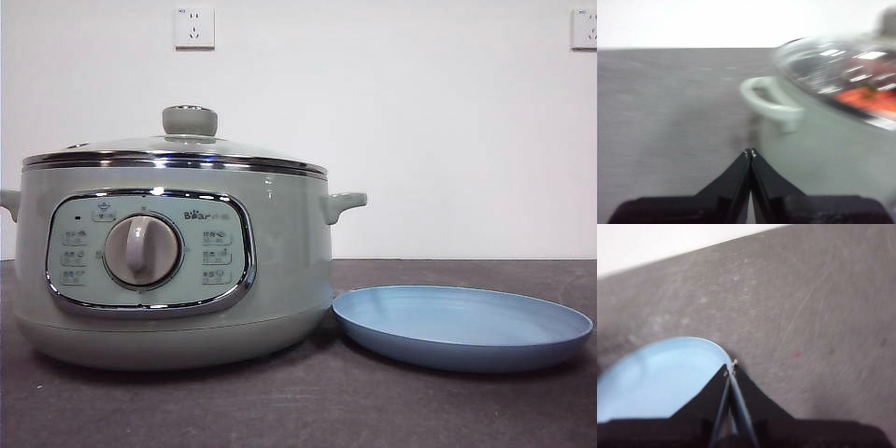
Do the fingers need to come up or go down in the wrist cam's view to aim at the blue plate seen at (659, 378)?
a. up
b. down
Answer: b
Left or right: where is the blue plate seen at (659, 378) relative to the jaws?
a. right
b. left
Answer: b
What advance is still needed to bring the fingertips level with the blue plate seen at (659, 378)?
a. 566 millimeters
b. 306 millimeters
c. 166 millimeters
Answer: c
